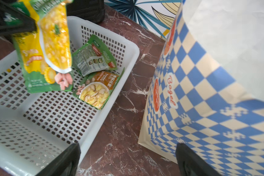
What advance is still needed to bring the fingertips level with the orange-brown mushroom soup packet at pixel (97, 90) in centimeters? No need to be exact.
Around 22 cm forward.

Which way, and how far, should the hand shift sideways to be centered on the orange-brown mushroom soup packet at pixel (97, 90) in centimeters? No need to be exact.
My estimate is 9 cm left.

